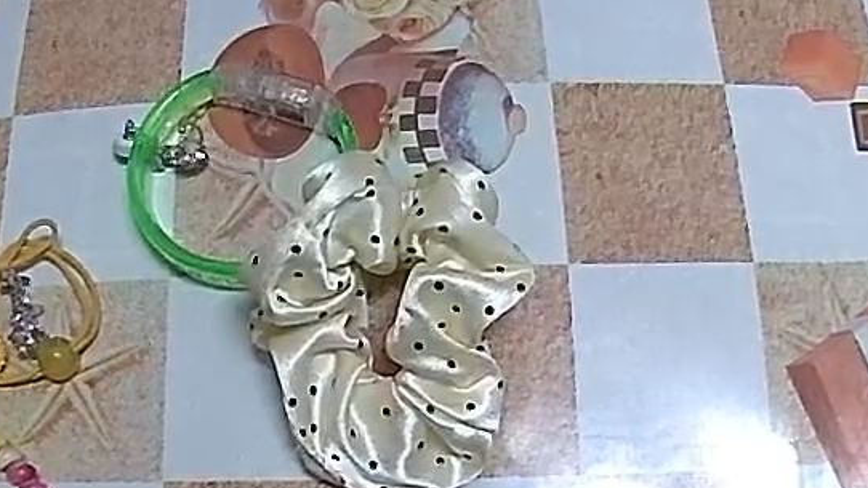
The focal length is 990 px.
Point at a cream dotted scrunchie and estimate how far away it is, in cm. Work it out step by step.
Location: (397, 436)
Edges: (340, 485), (414, 170)
Span in the image = sqrt((414 - 340)**2 + (485 - 170)**2) = 324 px
Actual span ~ 9.3 cm
Distance from the camera = focal length * actual span / span in the image = 990 * 9.3 / 324 = 28.4 cm
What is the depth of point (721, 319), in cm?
29.8
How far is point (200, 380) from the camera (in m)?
0.310
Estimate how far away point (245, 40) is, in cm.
33.8
